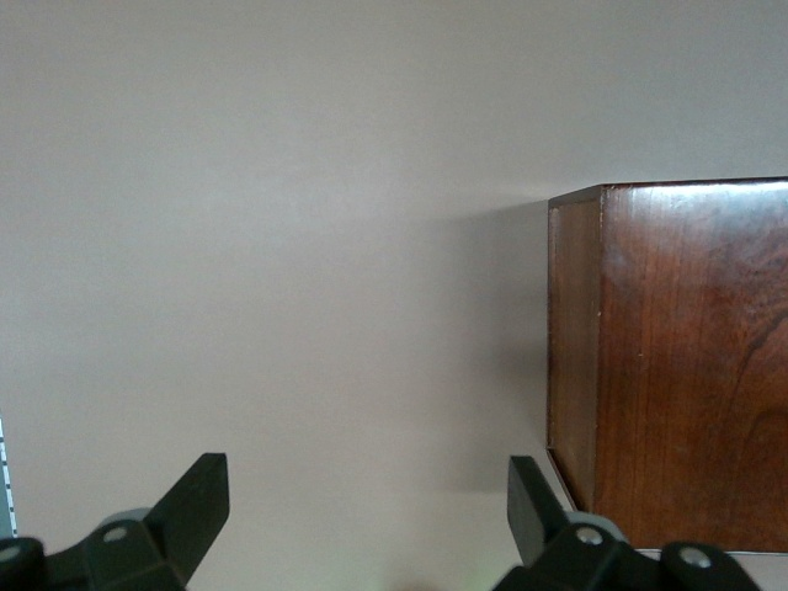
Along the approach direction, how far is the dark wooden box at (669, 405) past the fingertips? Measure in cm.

26.2

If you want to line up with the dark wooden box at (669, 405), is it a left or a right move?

right

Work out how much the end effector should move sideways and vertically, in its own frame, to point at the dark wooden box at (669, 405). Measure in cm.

right by 25.6 and down by 5.6

